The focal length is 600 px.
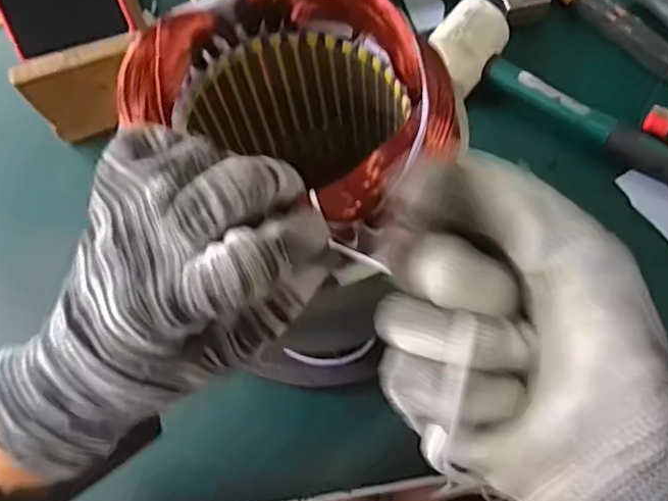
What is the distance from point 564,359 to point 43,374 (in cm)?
19.1

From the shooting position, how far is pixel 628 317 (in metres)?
0.154

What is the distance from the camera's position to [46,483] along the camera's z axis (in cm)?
25.3

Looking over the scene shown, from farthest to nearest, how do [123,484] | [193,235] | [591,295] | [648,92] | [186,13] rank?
[648,92]
[123,484]
[186,13]
[193,235]
[591,295]

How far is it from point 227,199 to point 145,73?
87 mm

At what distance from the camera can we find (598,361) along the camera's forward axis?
0.510 ft

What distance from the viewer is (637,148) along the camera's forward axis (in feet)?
1.270

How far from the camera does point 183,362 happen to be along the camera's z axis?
22.9 cm

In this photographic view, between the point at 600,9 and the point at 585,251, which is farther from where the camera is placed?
the point at 600,9

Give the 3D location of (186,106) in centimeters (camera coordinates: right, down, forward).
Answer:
(-6.6, -6.7, 29.0)

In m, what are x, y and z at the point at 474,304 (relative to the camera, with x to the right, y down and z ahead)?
(0.044, 0.017, 0.179)

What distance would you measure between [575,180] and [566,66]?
93 mm

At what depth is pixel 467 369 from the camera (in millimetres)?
175

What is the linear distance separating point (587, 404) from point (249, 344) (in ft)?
0.419

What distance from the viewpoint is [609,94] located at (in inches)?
16.36

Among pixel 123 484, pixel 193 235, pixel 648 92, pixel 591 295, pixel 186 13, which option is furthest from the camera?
pixel 648 92

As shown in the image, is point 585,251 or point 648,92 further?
point 648,92

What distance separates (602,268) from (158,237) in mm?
140

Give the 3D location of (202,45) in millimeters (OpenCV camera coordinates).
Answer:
(-60, -98, 295)

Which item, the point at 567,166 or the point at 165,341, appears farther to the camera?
the point at 567,166

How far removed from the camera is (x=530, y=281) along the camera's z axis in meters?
0.165

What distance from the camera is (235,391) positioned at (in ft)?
1.253

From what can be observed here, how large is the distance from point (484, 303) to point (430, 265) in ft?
0.067
